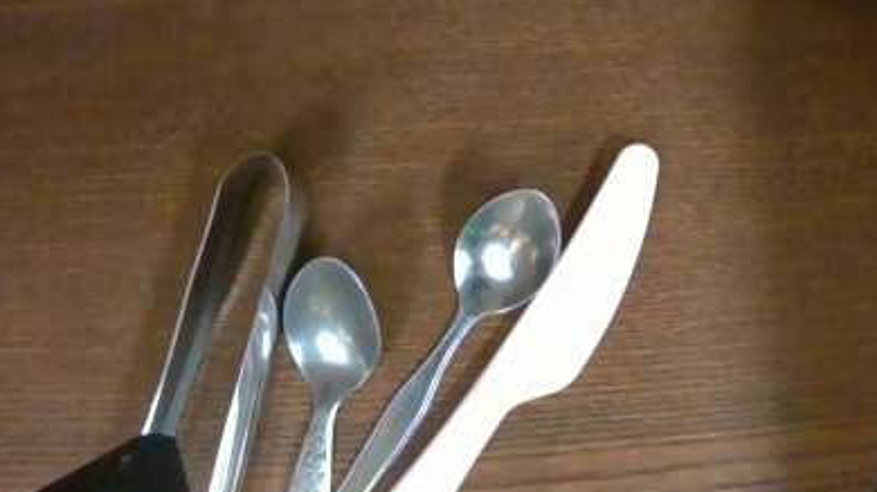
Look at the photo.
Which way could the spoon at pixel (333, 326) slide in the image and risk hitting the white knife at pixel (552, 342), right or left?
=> right
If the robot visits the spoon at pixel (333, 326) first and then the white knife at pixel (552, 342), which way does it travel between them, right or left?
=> right
